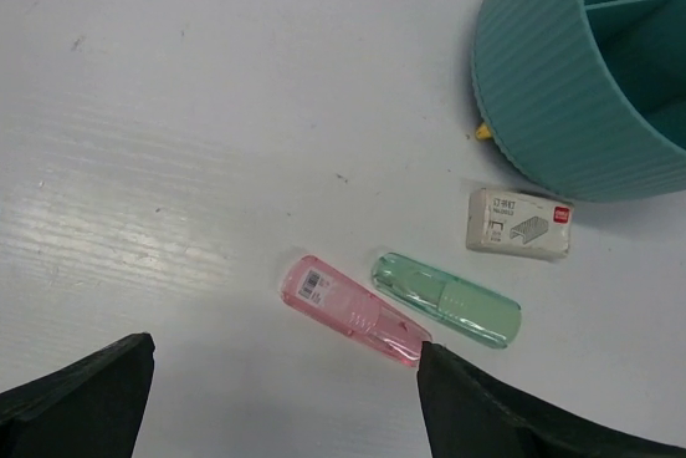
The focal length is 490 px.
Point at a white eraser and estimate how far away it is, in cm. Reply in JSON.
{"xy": [516, 223], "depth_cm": 25.6}
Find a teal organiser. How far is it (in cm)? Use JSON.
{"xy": [588, 76], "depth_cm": 18.3}
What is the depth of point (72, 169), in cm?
22.8
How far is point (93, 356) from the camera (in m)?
0.123
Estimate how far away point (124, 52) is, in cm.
23.4
